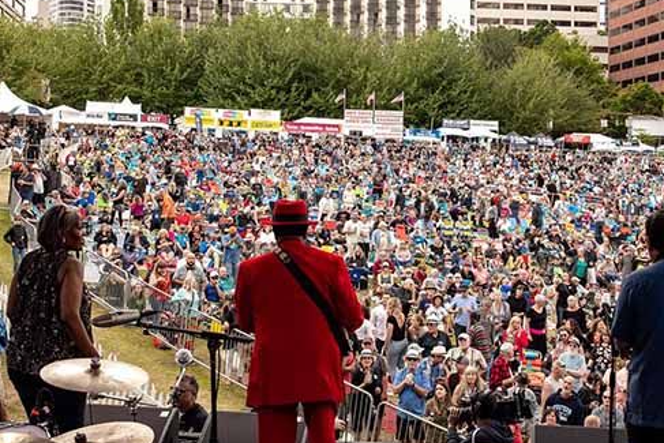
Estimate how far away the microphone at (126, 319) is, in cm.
425.4
